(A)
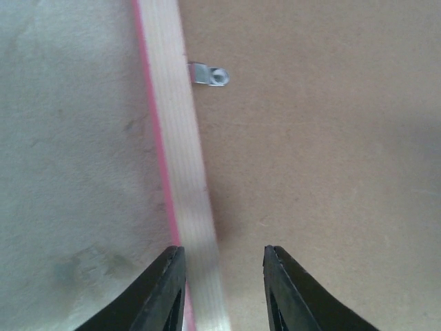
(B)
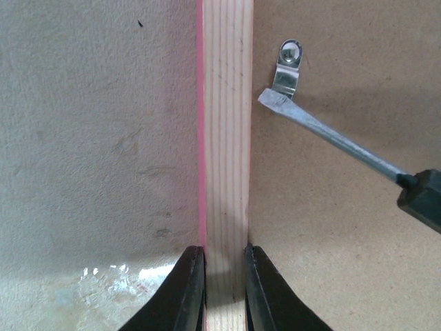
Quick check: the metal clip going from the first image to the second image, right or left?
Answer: Right
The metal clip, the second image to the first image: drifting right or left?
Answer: Left
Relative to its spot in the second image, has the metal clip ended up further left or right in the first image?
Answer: Left
